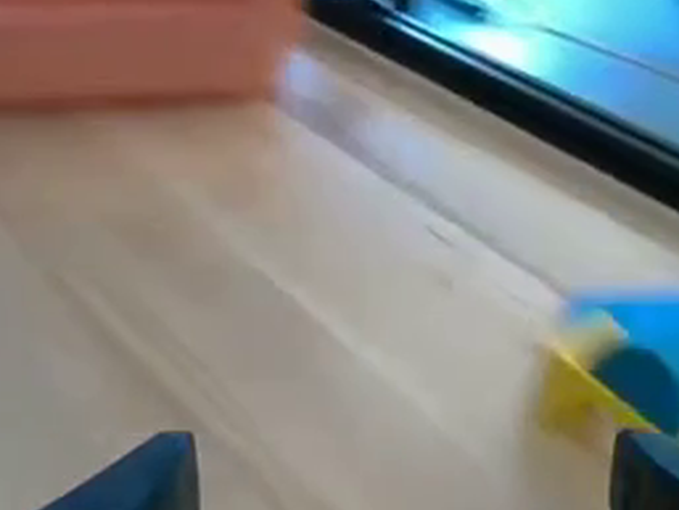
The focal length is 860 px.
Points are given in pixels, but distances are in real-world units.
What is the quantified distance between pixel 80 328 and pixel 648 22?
3248 millimetres

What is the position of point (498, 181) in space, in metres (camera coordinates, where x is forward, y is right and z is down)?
(0.404, 0.073, -0.034)

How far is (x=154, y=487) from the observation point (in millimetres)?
87

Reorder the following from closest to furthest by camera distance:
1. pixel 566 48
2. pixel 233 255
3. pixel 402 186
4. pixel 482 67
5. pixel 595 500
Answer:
1. pixel 595 500
2. pixel 233 255
3. pixel 402 186
4. pixel 482 67
5. pixel 566 48

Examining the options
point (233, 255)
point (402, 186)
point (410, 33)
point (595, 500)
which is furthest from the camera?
point (410, 33)

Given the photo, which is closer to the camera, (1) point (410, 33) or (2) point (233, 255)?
(2) point (233, 255)

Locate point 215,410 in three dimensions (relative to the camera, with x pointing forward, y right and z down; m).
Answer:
(0.268, -0.039, 0.049)

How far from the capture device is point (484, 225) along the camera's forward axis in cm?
37.2

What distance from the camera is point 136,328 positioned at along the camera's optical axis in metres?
0.30

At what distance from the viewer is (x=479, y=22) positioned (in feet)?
10.00

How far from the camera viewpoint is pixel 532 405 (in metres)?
0.28

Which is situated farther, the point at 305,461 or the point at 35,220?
the point at 35,220

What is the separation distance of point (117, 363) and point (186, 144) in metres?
0.16

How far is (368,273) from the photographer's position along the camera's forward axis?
336 millimetres

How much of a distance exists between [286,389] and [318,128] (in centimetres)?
19.3

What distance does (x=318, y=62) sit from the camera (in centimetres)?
50.8

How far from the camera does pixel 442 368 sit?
292 millimetres

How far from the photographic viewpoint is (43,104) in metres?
0.43

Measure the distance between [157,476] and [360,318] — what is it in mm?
225

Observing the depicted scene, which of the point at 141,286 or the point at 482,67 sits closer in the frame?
the point at 141,286

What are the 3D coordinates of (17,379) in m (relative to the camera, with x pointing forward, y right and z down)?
(0.273, -0.104, 0.040)

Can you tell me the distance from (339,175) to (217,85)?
0.10m

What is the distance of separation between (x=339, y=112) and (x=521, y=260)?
148 millimetres
